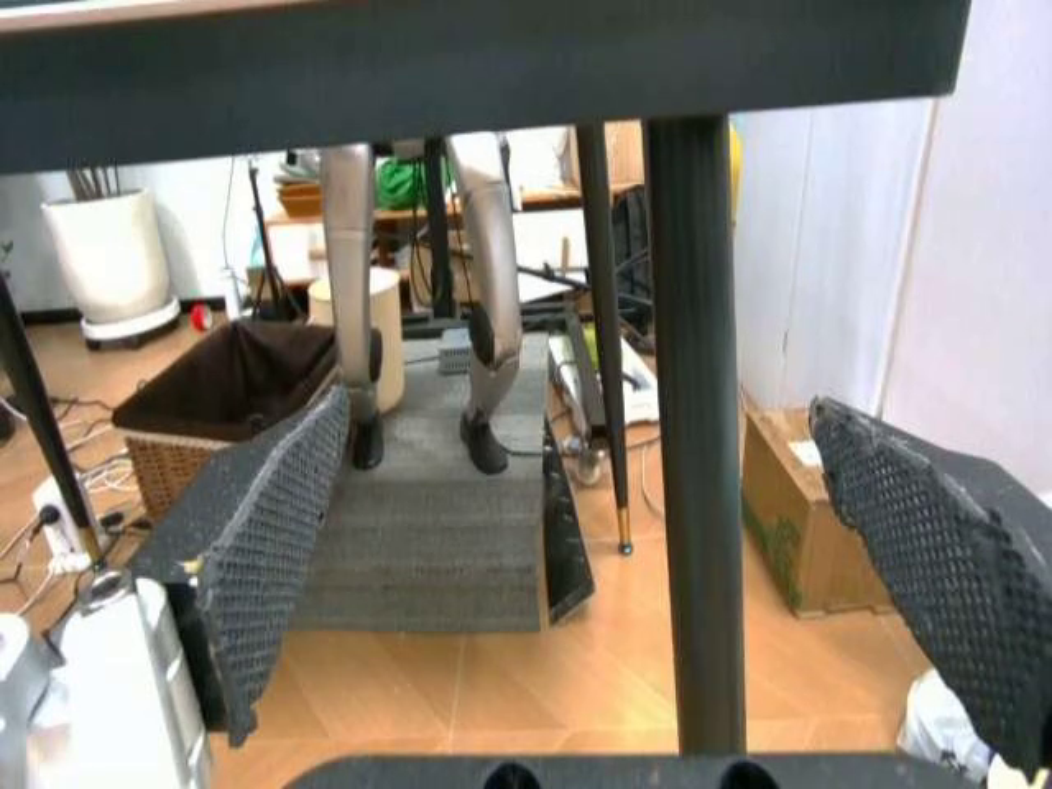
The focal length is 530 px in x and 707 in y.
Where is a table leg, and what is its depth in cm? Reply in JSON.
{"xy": [687, 160], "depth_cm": 26.1}
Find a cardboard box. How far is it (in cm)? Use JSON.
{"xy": [816, 559], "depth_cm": 95.1}
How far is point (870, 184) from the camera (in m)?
1.041
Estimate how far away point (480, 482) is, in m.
1.201
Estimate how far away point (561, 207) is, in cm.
221.2
